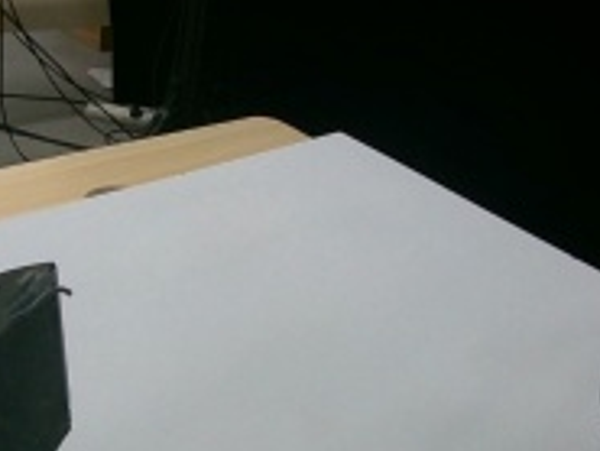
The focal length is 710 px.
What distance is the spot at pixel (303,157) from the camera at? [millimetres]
629
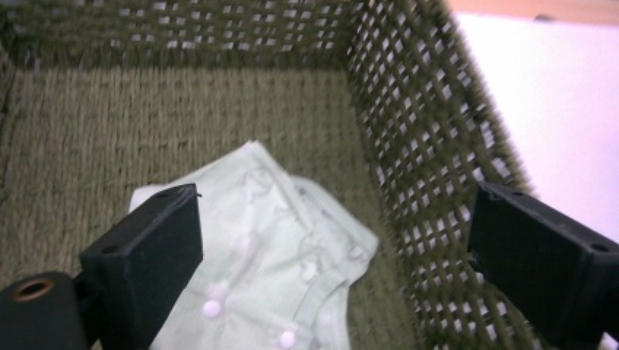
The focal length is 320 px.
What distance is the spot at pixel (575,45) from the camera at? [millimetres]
420
